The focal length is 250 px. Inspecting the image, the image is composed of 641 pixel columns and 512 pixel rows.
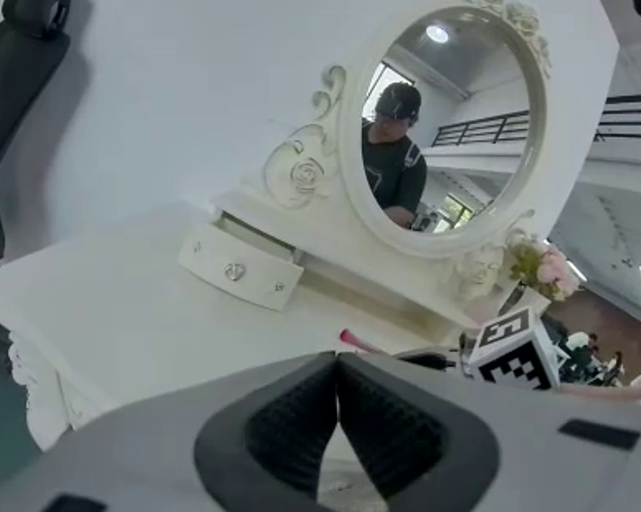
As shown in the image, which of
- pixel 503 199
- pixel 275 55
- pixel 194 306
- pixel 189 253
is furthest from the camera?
pixel 503 199

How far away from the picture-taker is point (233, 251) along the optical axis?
33.4 cm

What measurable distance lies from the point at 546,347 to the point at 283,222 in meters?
0.43

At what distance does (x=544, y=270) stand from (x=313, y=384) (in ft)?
2.22

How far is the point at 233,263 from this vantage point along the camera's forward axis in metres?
0.34

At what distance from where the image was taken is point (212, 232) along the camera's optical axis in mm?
330

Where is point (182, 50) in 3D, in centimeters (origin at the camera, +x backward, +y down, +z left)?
(-42.2, -46.2, 32.7)

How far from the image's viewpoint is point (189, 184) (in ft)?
1.75

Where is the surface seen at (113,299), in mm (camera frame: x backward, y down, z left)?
(-227, 52, 221)

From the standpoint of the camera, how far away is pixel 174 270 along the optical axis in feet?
1.08

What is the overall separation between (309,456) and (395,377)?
49 mm

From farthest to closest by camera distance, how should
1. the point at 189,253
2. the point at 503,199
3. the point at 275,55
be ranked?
the point at 503,199 → the point at 275,55 → the point at 189,253

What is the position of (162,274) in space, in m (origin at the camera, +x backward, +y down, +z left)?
(-0.307, 0.029, 0.210)

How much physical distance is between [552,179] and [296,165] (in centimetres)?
69.4

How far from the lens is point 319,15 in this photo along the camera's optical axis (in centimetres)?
40.3

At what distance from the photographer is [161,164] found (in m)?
0.51

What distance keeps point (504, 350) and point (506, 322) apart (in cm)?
5.2

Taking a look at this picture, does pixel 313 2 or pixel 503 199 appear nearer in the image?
pixel 313 2

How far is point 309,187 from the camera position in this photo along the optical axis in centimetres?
49.3

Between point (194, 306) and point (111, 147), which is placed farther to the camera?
point (111, 147)

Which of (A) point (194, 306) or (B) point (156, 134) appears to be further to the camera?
(B) point (156, 134)

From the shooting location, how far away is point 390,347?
1.456 feet
